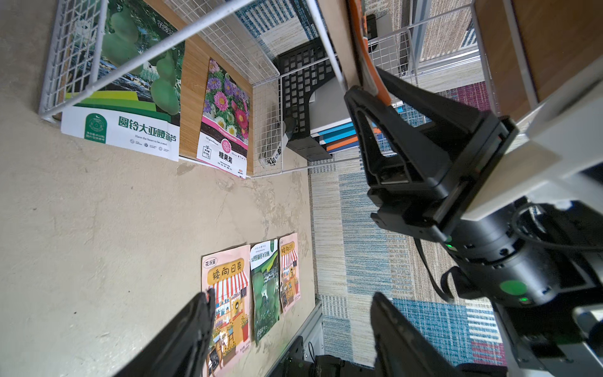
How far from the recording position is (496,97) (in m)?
0.281

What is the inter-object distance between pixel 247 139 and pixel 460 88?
0.698 metres

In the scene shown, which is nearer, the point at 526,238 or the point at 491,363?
the point at 526,238

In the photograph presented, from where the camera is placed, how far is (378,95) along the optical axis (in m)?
0.149

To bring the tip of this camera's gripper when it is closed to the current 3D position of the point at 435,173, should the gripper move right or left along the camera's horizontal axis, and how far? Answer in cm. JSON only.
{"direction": "right", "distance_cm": 8.9}

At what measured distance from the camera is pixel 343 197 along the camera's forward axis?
0.792 metres

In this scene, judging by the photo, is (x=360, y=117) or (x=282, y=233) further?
(x=282, y=233)

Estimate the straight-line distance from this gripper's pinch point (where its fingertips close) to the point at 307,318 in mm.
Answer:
650

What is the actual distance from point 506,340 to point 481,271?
10.7 cm

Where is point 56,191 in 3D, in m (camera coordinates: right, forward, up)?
(-0.204, 0.183, -0.007)

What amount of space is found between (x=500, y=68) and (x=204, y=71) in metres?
0.417

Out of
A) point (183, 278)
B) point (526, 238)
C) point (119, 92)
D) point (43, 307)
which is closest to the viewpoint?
point (526, 238)

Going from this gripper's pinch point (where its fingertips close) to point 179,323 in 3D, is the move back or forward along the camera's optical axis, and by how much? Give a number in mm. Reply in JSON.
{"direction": "back", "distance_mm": 27}

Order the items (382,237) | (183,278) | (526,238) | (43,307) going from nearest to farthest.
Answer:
(526,238) → (43,307) → (183,278) → (382,237)

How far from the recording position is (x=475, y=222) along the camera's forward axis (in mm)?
143

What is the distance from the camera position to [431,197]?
13.7cm

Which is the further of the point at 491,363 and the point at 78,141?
the point at 491,363

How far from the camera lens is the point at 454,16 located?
533mm

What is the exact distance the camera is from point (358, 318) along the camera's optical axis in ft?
2.385

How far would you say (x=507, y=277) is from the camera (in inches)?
6.14

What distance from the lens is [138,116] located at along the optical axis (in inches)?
9.35

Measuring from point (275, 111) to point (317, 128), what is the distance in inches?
4.96

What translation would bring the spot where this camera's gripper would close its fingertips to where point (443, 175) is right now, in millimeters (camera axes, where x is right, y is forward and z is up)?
(94, 35, 55)

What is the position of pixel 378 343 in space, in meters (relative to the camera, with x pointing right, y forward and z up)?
(0.038, 0.092, -0.066)

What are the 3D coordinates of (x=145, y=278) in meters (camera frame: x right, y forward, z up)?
(-0.167, 0.241, -0.102)

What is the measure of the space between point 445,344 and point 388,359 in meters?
0.770

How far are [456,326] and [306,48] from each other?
0.869 metres
